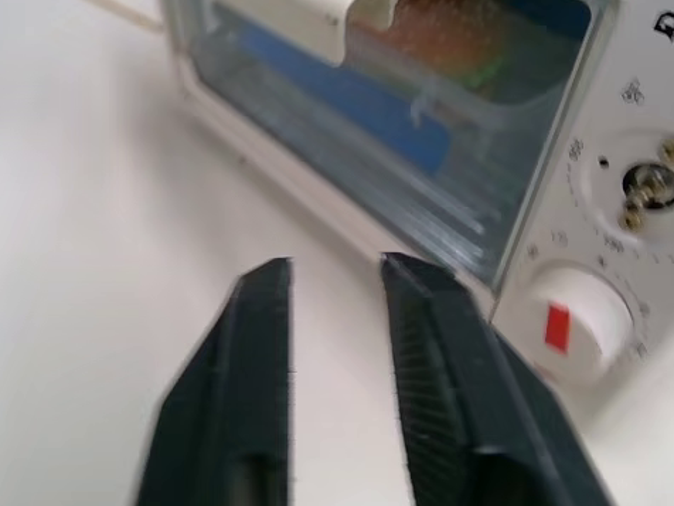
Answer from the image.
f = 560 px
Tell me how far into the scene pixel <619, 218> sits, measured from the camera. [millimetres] 166
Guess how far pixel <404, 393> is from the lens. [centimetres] 8.0
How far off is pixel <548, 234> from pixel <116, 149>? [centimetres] 28.7
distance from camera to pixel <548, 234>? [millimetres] 190
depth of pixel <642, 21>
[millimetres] 135
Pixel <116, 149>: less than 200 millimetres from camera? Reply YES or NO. NO
